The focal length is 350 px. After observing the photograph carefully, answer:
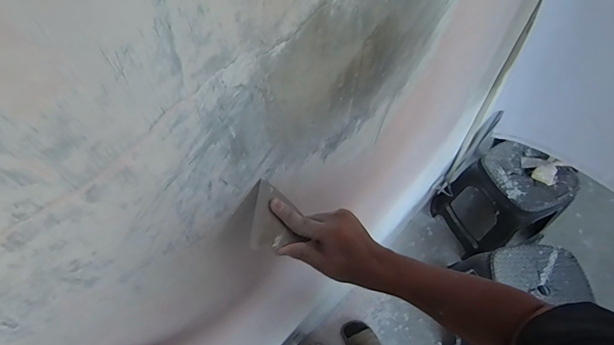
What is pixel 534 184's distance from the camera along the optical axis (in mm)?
1282

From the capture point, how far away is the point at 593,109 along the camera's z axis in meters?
0.721

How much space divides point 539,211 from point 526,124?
505 mm

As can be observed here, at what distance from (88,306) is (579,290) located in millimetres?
1296

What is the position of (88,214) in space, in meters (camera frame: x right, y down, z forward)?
(-0.137, 0.026, 0.220)

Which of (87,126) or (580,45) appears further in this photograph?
(580,45)

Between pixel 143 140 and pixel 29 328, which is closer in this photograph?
pixel 143 140

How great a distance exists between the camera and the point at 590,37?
25.48 inches

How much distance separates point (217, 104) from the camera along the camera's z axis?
248 mm

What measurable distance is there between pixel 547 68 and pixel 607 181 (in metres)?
0.307

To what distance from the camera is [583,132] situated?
76.8cm

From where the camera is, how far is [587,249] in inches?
65.72

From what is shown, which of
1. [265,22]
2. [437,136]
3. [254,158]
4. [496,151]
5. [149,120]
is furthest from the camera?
[496,151]

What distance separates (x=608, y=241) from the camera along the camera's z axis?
64.89 inches

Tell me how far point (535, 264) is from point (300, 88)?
3.725ft

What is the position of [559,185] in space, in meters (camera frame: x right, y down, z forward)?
(0.905, 0.045, 1.253)

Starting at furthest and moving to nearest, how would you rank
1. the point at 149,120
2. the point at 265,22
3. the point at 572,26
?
the point at 572,26
the point at 265,22
the point at 149,120

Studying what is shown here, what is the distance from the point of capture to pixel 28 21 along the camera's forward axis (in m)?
0.140

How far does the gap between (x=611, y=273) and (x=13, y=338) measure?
212.4 cm

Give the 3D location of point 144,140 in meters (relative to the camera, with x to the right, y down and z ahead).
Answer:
(-0.101, -0.020, 0.218)

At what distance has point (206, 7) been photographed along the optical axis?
196 millimetres

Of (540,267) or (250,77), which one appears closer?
(250,77)

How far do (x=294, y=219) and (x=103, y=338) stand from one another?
207 millimetres
